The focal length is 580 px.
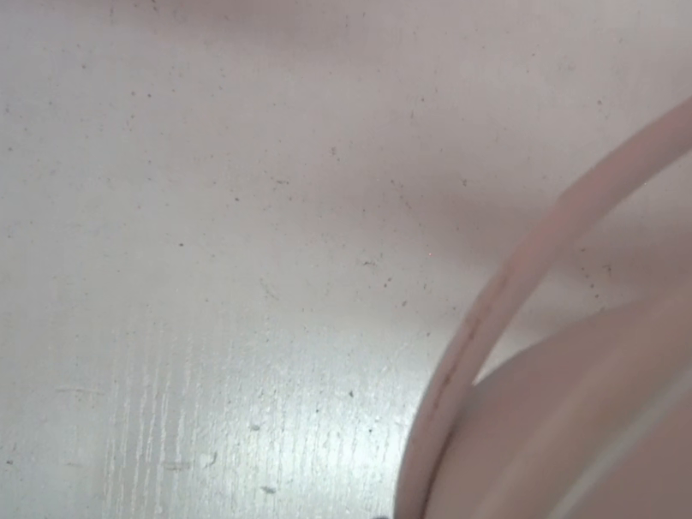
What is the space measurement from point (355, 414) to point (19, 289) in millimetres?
101

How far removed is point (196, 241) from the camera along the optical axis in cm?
16.6

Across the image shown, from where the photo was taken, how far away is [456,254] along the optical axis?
174mm

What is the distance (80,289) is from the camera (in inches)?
6.59

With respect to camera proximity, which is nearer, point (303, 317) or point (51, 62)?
point (51, 62)

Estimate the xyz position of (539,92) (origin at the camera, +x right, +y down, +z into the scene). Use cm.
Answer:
(5.7, -4.6, 16.1)

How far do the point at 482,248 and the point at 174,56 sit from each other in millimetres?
100

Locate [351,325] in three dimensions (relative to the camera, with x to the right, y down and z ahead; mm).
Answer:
(3, 19, 178)

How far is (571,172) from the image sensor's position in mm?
169

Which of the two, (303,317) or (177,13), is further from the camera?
(303,317)

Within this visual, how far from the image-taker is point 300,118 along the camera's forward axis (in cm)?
15.8

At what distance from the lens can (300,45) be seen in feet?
0.498

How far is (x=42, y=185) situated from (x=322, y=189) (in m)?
0.072

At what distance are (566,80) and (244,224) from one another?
0.101 meters

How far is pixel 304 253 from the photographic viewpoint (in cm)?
17.0

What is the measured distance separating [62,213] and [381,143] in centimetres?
8.6

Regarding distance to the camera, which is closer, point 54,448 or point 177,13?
point 177,13

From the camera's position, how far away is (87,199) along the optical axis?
16.0 cm

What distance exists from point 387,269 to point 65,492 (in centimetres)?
11.5

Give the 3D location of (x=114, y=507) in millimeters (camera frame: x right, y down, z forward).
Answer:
(-70, 71, 190)

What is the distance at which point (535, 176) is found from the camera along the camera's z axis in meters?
0.168
